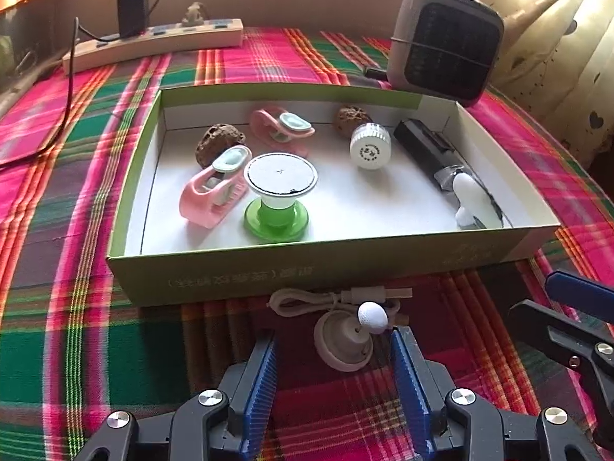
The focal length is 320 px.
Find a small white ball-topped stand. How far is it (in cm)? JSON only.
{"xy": [343, 343], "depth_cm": 11.6}
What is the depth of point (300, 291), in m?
0.13
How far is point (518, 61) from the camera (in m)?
0.51
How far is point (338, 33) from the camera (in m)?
0.46
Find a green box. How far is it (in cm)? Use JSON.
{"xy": [283, 278], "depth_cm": 12.9}
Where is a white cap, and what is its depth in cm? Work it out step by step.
Position in the image: (370, 146)
Edges: (370, 122), (370, 170)
Apparent size = 170 − 122 = 48 px
Physical size ≈ 3.1 cm
Distance from the camera = focal length × physical size ÷ apparent size = 320 × 3.1 ÷ 48 = 20.7 cm
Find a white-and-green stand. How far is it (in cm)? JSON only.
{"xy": [278, 197], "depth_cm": 13.2}
